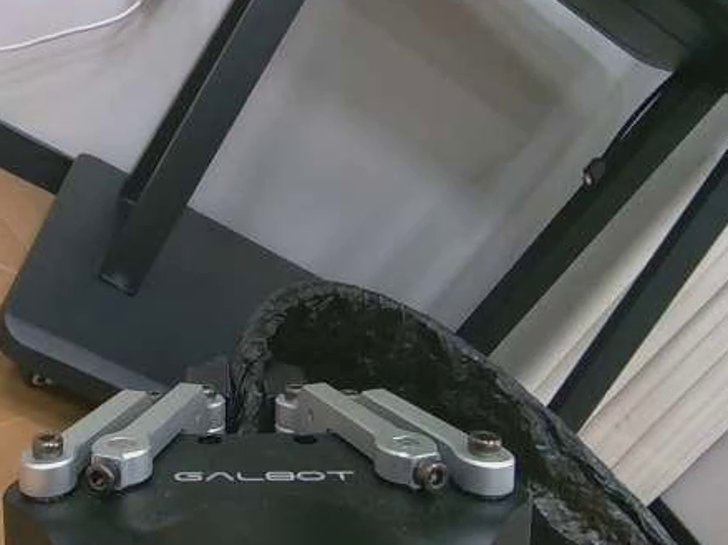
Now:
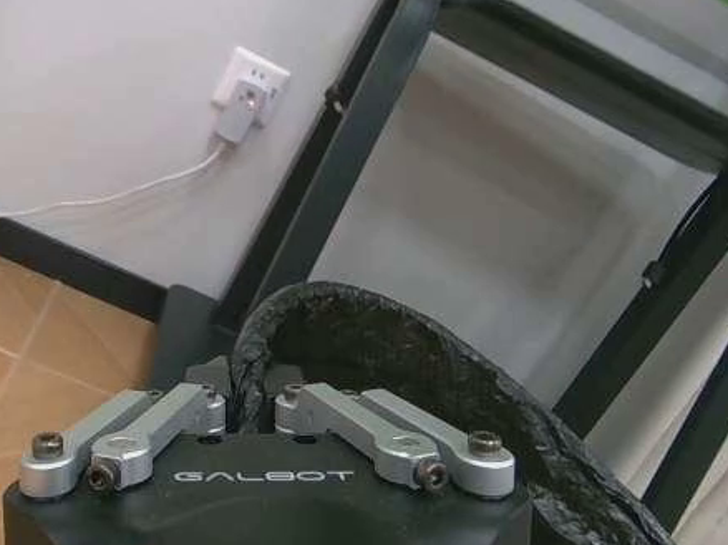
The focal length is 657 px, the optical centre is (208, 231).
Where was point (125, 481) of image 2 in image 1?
moved
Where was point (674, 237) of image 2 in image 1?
[619, 134]
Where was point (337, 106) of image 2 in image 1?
out of view
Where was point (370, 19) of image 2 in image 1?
out of view
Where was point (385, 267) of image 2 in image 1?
[316, 151]
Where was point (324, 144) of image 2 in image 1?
out of view
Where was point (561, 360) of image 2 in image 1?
[487, 262]
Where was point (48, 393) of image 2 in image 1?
out of view
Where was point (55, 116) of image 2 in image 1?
out of view
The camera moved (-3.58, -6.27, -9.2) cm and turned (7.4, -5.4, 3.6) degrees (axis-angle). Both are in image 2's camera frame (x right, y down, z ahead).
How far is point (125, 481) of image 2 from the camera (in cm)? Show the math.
Same point in image 1: it moved, so can't triangulate
Depth ≈ 16.0 cm
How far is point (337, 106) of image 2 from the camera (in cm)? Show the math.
Same point in image 1: out of view, so can't triangulate
Depth ≈ 76.7 cm
